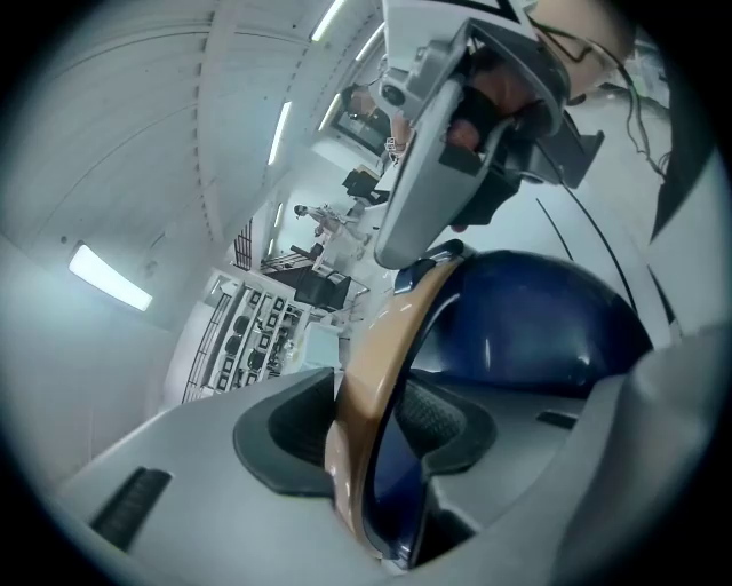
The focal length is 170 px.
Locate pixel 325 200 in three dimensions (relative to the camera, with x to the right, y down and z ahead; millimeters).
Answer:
(-1180, -2630, 4854)

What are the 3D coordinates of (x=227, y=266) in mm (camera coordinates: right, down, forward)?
(-2594, -402, 2750)

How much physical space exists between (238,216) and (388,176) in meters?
3.401

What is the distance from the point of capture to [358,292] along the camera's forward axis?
9.513ft

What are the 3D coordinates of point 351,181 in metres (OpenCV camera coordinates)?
(-0.206, -1.735, 2.560)

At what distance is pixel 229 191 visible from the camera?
2.345 metres

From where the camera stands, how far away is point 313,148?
3.842 m

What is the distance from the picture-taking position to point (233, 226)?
3.016 m

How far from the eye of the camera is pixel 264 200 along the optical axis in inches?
142.51

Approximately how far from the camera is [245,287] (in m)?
2.780

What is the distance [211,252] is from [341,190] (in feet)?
12.167

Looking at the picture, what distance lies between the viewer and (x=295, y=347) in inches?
89.74

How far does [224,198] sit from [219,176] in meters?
0.574

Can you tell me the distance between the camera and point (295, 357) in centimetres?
208.8

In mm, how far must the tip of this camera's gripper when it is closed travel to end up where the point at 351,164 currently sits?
5663

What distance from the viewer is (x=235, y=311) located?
2544mm

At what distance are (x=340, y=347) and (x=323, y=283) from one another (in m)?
1.036

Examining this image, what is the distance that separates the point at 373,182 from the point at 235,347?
3.383 metres

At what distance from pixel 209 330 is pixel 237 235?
557.0 centimetres
